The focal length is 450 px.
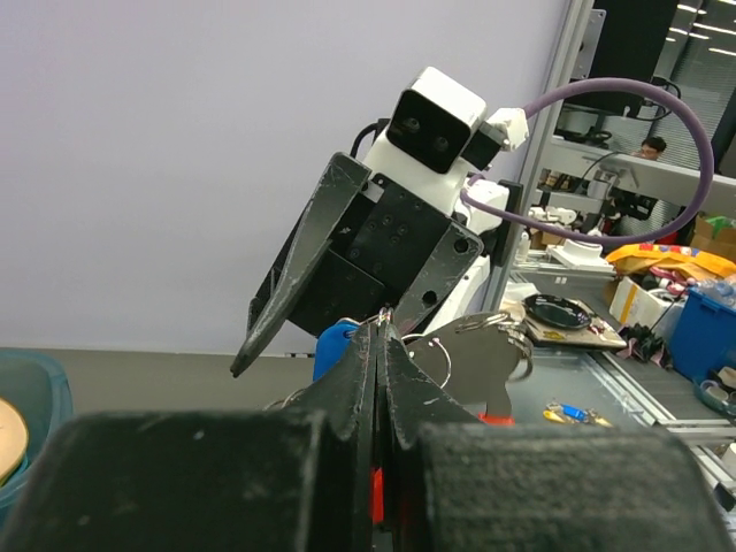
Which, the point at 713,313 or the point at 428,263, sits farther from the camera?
the point at 713,313

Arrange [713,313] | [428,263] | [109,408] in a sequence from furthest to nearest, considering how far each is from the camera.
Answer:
1. [713,313]
2. [109,408]
3. [428,263]

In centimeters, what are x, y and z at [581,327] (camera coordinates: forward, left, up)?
(98.3, -45.6, -11.1)

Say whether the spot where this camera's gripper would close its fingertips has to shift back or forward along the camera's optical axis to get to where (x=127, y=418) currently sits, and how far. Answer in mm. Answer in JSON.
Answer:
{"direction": "back", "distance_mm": 114}

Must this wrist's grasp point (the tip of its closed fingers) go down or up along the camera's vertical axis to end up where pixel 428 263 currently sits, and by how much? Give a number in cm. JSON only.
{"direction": "up", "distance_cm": 2.6}

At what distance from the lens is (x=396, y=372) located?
100 millimetres

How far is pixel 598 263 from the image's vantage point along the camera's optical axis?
139.3 cm

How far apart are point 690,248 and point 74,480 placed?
368.3 cm

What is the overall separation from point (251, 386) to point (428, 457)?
71.5 centimetres

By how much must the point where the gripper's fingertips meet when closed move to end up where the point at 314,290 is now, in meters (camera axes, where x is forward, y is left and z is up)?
(0.108, 0.035, 0.011)

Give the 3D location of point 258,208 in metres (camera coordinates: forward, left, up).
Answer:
(0.726, 0.187, 0.110)

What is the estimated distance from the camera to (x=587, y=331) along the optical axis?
3.215 ft

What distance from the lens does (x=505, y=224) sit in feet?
1.959

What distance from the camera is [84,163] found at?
2.152 ft

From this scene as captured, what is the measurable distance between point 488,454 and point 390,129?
0.230 metres

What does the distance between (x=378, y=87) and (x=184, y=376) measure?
0.537 m

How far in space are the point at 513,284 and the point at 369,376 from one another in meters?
0.941

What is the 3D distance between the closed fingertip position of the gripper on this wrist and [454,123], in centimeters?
12.5

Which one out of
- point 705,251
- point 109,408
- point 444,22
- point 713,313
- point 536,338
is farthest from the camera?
point 705,251

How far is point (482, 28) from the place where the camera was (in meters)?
0.674

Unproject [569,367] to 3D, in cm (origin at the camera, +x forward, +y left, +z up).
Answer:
(90.1, -39.5, -18.3)

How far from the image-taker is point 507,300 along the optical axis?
0.944 metres

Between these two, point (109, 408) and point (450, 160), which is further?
point (109, 408)

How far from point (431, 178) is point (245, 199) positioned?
0.527m

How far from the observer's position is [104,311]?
0.751 metres

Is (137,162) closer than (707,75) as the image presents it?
Yes

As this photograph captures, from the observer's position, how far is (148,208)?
0.697m
